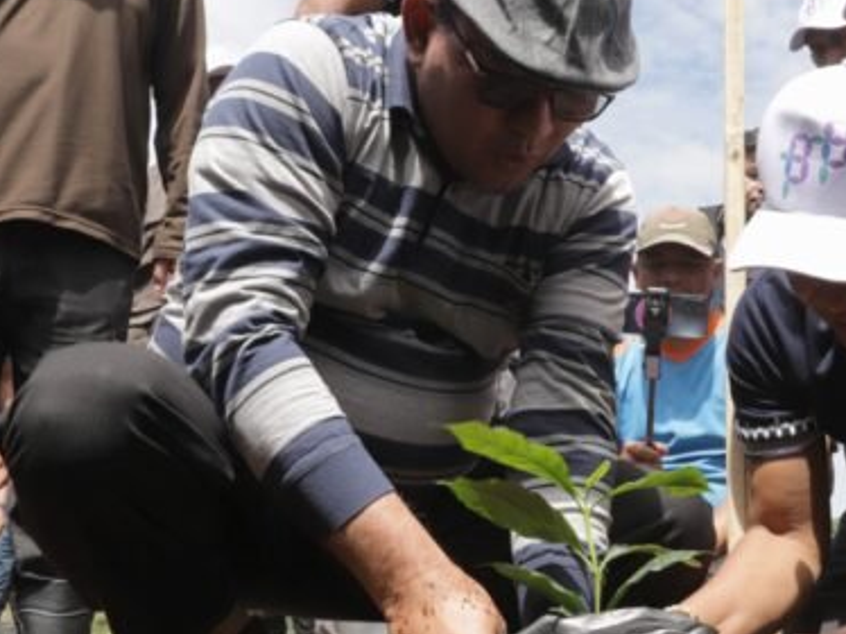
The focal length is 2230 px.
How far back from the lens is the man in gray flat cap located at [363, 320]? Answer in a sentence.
The depth is 2.57 m.
